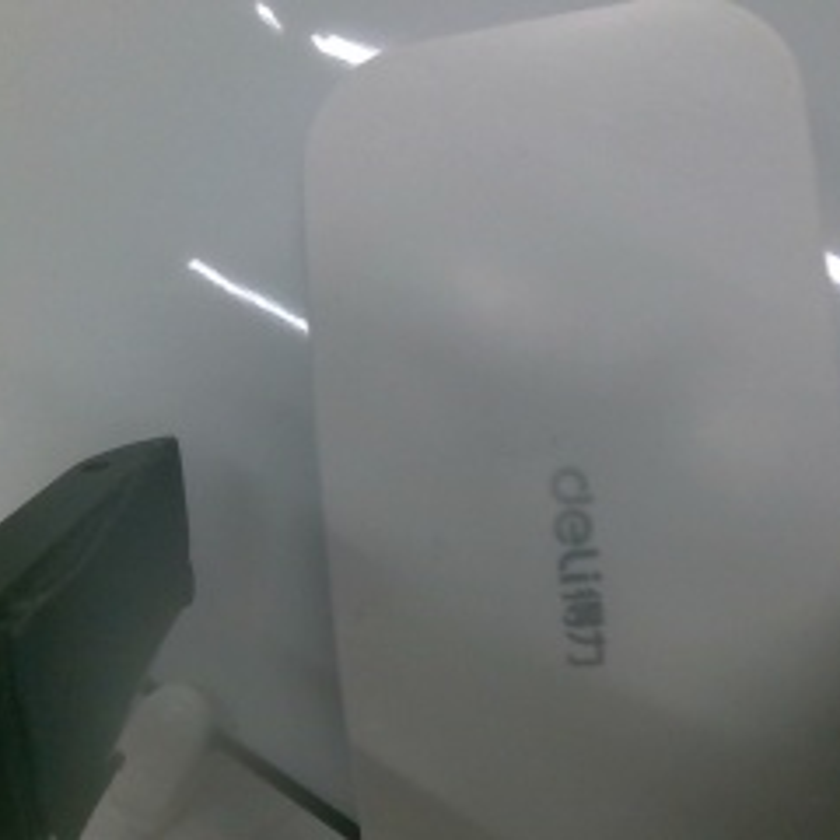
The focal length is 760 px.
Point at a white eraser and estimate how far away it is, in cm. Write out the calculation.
Location: (579, 428)
Edge pixels: (323, 462), (839, 412)
Apparent size = √((839 − 323)² + (462 − 412)²) = 518 px
True size ≈ 7.2 cm
Distance from the camera = focal length × true size ÷ apparent size = 760 × 7.2 ÷ 518 = 10.6 cm
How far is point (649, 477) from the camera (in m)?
0.104
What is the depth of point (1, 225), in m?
0.131
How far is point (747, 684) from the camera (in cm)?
10.2
